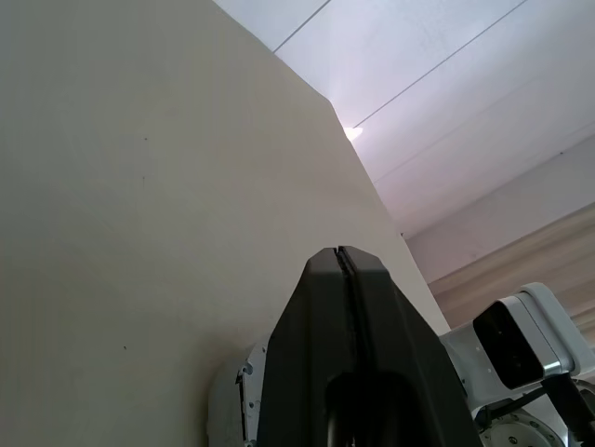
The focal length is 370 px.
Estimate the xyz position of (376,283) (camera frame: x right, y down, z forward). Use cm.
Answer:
(1.6, 1.1, 7.3)

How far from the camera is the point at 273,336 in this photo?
71 mm

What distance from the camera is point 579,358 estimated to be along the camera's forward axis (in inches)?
7.01

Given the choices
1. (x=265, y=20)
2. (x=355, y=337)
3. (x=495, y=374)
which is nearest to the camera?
(x=355, y=337)

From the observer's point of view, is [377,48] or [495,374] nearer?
[495,374]

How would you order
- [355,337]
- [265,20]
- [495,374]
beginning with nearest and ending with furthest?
[355,337] → [495,374] → [265,20]

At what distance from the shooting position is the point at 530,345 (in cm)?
18.6

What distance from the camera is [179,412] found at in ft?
0.563

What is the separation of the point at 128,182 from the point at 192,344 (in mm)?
106

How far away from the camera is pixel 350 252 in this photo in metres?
0.089

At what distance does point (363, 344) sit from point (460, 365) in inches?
7.37

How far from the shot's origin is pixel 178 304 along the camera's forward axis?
0.674ft

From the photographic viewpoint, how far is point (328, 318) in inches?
2.63

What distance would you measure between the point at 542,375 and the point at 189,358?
180mm

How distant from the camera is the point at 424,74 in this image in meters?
0.900

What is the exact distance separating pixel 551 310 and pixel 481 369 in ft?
0.167

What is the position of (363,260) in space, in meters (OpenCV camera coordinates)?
(0.015, 0.008, 0.084)

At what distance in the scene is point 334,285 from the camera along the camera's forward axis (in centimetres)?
7.4

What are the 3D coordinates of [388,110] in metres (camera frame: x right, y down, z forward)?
(0.239, -0.308, 0.972)

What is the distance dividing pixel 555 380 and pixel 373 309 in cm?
17.8

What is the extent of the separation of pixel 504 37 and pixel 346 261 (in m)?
1.028

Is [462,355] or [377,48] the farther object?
[377,48]
